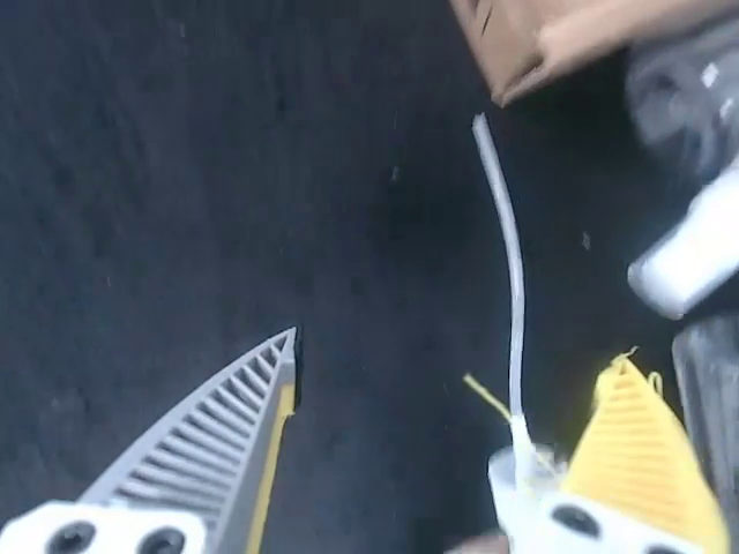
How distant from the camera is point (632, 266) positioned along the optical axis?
6.12 inches

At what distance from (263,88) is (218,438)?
109mm

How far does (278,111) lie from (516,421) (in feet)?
0.400

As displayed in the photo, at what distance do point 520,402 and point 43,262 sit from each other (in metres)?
0.162

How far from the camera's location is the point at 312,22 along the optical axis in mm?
158

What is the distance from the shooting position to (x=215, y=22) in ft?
0.529

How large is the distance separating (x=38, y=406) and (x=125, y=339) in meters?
0.041

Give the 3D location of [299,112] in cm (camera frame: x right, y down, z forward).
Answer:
(-1.7, -4.9, 16.1)

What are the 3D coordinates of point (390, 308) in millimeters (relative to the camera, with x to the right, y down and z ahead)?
(11, 12, 165)

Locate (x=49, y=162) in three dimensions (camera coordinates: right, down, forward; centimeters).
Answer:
(-10.0, -3.5, 17.2)

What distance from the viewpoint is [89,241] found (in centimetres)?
17.3

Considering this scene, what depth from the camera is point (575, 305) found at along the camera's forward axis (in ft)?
0.522

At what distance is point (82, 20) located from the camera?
16.6 centimetres

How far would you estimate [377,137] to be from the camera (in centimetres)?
15.9

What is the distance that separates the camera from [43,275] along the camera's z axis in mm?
176

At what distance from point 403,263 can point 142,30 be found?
4.29 inches

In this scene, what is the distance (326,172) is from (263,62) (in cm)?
3.8

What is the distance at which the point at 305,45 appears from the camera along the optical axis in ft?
0.522
